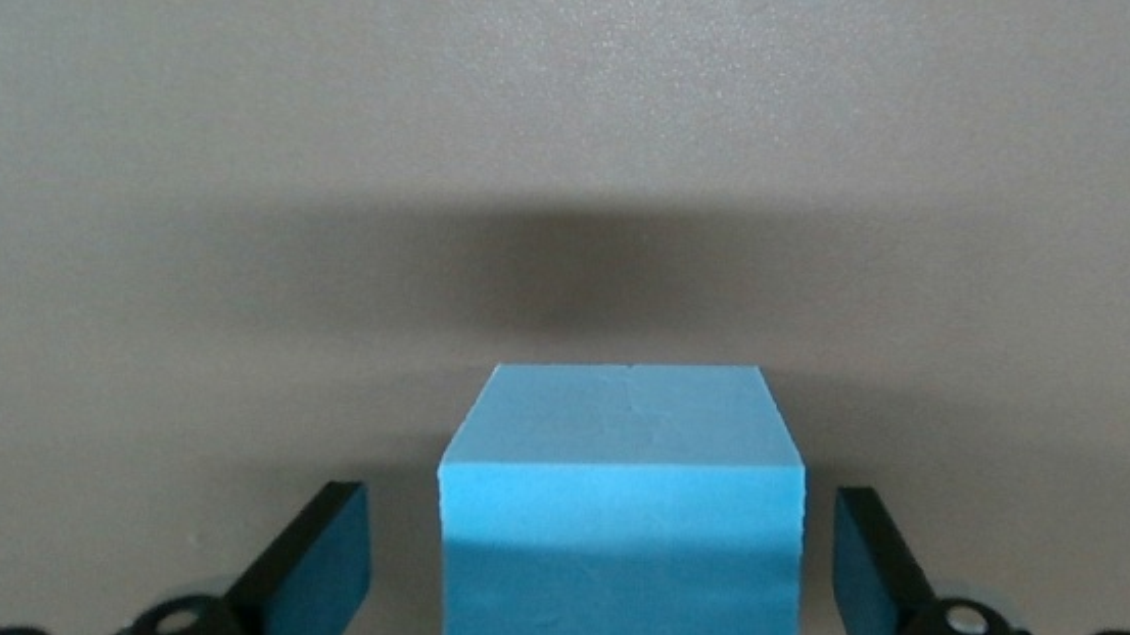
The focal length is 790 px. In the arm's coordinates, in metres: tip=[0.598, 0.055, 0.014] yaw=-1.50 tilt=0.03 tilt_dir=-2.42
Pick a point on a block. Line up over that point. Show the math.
Block: pixel (622, 523)
Going straight down, the gripper lands at: (604, 502)
Gap right in the image ≈ 0.005 m
Gap up in the image ≈ 0.013 m (as if seen from straight overhead; perspective puts the point's pixel below the landing spot)
Image right, in the arm's axes = (cos(yaw), sin(yaw)) = (cos(-1.50), sin(-1.50)) = (0.071, -0.997)
Image up, in the arm's axes = (-sin(yaw), cos(yaw)) = (0.997, 0.071)
Move = gap right × image right + gap up × image up = 0.005 × (0.071, -0.997) + 0.013 × (0.997, 0.071) = (0.013, -0.004) m
New position = tip + move = (0.598, 0.055) + (0.013, -0.004) = (0.611, 0.051) m
Distance to move = √(0.013² + (-0.004)²) = 0.014 m
Lined up before the move (within 0.02 m)? 0.014 < 0.02, so yes
